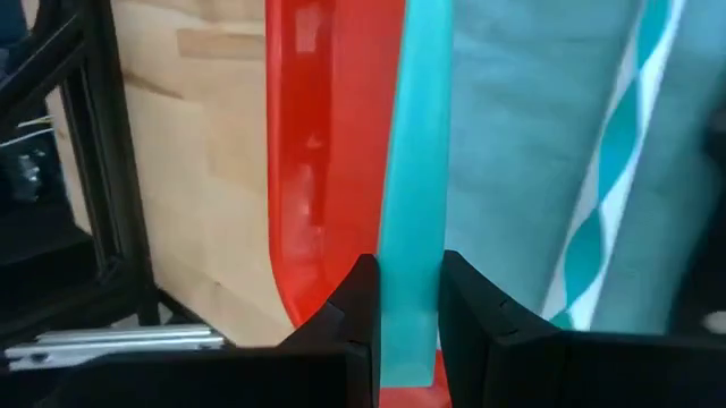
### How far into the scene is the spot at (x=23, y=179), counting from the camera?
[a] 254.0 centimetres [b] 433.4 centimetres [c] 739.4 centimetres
[a]

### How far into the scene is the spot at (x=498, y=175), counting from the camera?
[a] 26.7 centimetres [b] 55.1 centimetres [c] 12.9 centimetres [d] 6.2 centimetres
[c]

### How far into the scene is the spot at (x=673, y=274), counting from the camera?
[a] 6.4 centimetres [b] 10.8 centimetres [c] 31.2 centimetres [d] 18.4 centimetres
[b]

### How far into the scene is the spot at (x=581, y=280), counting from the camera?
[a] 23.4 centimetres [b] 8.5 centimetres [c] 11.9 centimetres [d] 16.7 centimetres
[c]

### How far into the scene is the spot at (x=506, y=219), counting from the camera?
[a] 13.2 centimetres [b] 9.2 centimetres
[a]

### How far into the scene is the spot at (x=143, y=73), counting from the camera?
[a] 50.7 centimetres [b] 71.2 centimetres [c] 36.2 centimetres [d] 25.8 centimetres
[d]

